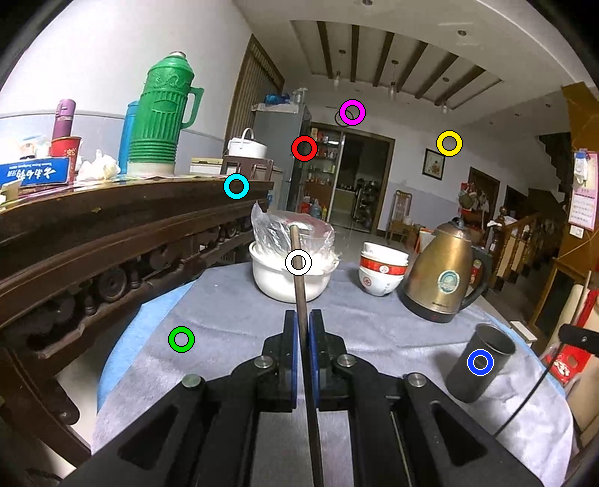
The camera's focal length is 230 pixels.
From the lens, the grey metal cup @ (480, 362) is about 208 millimeters away.
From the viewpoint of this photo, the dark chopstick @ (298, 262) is 120 millimeters away.
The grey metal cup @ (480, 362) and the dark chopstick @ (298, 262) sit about 291 millimeters from each other.
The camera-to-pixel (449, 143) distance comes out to 3595 millimeters.
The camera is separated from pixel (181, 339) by 275 millimeters.
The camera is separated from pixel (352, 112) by 3837 millimeters.
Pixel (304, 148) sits 3105 millimeters from the camera.
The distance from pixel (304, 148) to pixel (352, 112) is 1787 millimeters.
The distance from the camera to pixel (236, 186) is 580 millimeters.
